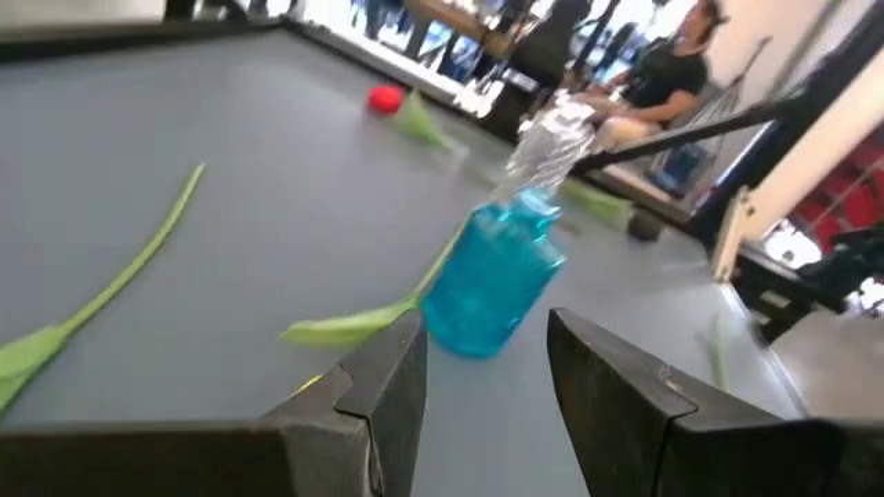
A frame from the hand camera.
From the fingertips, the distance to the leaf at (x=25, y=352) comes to 8 in.
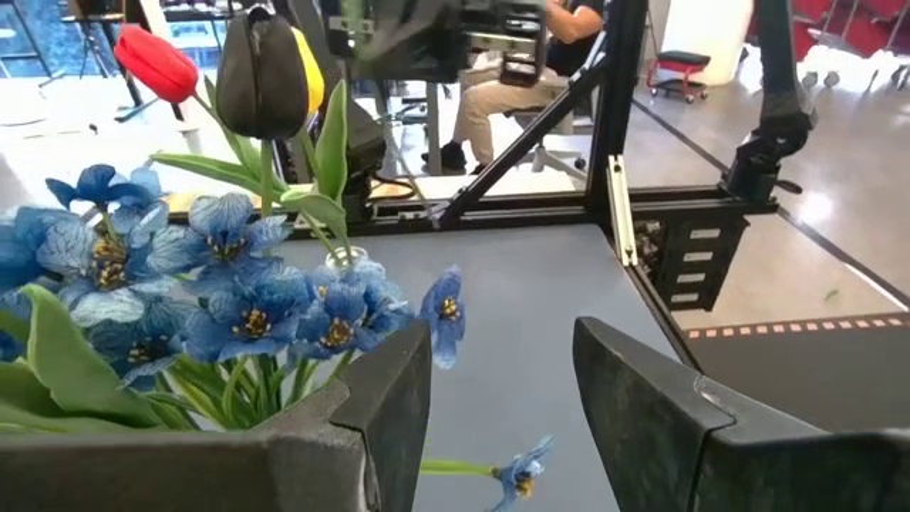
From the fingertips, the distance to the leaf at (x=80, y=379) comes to 4 in.
